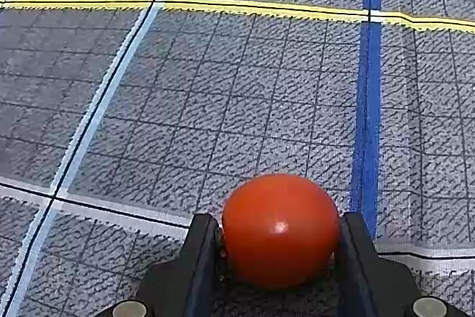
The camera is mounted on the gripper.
### Does the red tomato at (x=278, y=221) fit in 5 cm of space side to side?
yep

### How much distance separates the camera from the red tomato at (x=278, y=221)? Roughly is fine. Reply in plain English.
10 cm from the camera.

